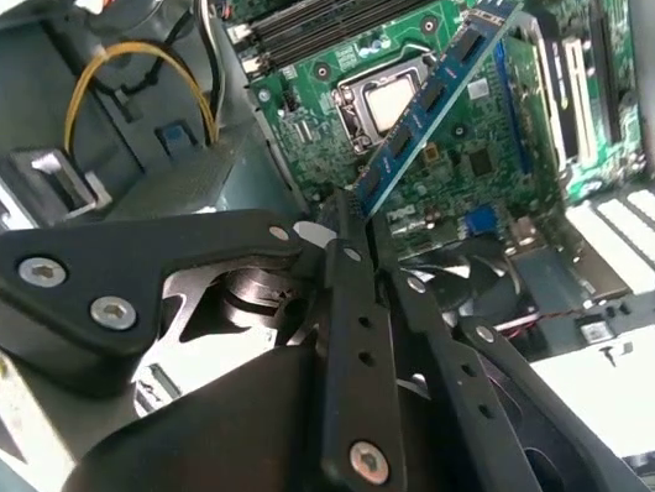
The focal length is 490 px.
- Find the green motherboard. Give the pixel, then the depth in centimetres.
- 504,147, 35.9 cm
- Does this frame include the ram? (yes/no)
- Yes.
